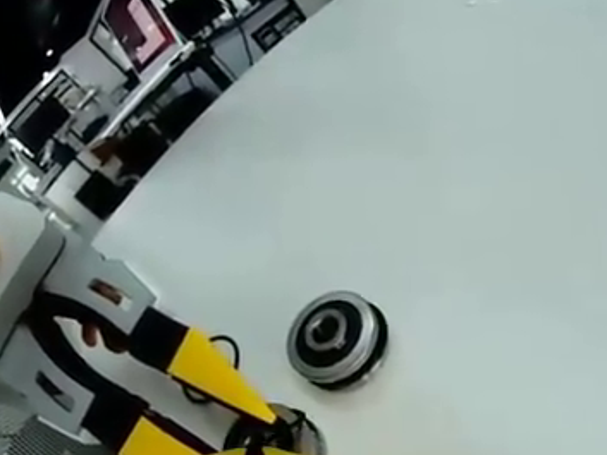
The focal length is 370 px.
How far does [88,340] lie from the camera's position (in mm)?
191

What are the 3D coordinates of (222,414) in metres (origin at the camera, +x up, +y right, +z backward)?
(-0.096, -0.040, -0.166)

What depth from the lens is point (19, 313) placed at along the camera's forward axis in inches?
4.97

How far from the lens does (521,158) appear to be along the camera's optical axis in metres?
0.177

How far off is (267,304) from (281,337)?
0.090 ft

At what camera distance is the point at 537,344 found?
0.113m

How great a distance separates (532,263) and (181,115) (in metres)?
2.709

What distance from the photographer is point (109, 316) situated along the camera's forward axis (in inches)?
5.34

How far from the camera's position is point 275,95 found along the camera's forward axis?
463 mm

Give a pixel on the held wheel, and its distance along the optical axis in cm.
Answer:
(298, 431), 12.5 cm

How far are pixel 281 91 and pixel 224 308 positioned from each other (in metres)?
0.335

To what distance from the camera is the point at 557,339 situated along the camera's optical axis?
10.9cm

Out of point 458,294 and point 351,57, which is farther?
point 351,57

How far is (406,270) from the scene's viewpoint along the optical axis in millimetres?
171

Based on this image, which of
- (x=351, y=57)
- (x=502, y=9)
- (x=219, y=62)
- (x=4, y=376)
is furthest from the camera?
(x=219, y=62)

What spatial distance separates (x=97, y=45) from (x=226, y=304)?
5180 mm

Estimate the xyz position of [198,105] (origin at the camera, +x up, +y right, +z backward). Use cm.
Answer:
(86.8, -70.5, -236.4)

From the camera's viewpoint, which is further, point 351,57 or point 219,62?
point 219,62
